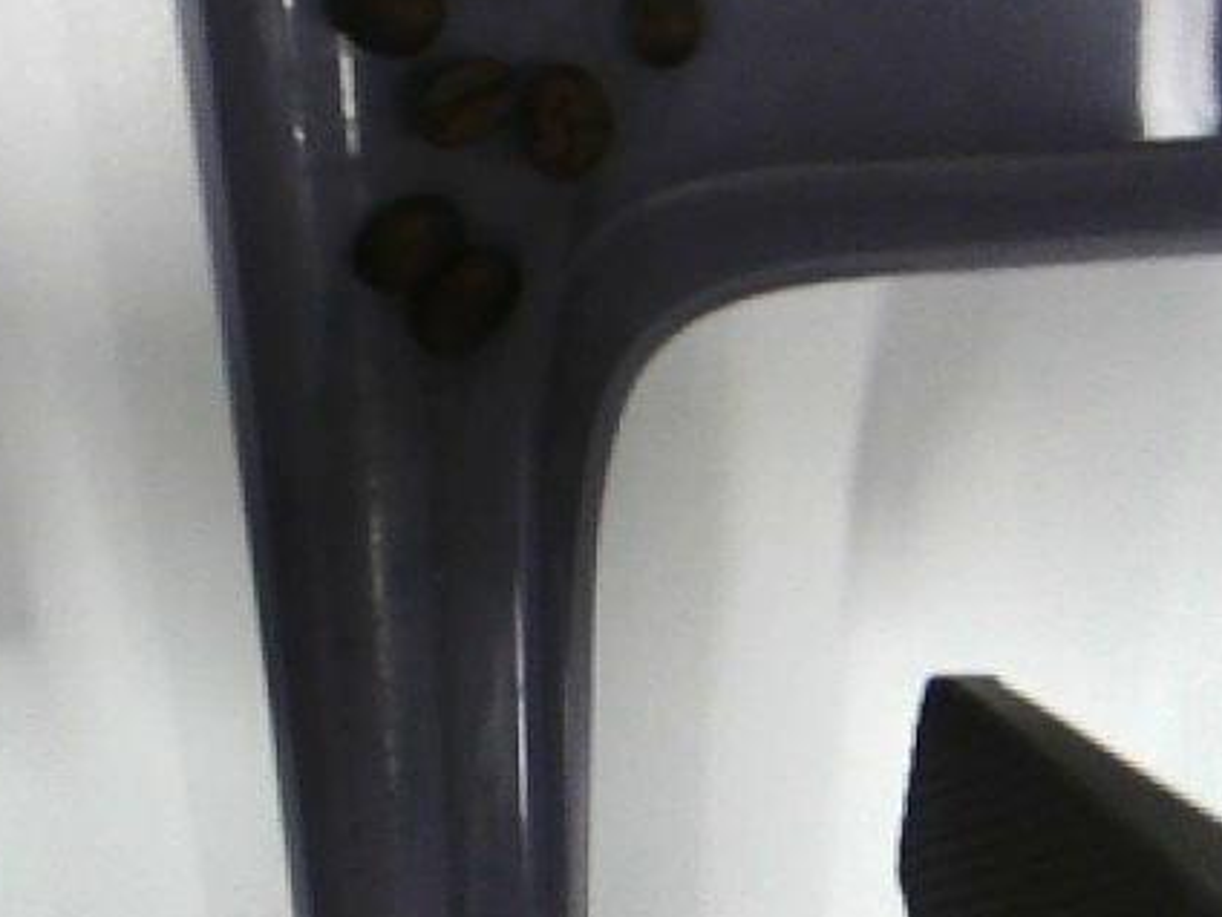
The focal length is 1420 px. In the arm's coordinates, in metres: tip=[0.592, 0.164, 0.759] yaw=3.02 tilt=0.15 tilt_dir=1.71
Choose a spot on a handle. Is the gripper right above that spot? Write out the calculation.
Handle: at (419, 739)
Where the gripper would land: (393, 526)
Error right in the image: about 0.003 m
Error up in the image: about -0.028 m
Image right, in the arm's axes = (cos(yaw), sin(yaw)) = (cos(3.02), sin(3.02)) = (-0.993, 0.121)
Image up, in the arm's axes = (-sin(yaw), cos(yaw)) = (-0.121, -0.993)
Move = error right * image right + error up * image up = 0.003 * (-0.993, 0.121) + (-0.028) * (-0.121, -0.993) = (0.000, 0.028) m
Goal = tip + move = (0.592, 0.164) + (0.000, 0.028) = (0.592, 0.192) m
Length of the move = sqrt(0.000^2 + 0.028^2) = 0.028 m
Lined up (within 0.02 m)? 0.028 >= 0.02, so no
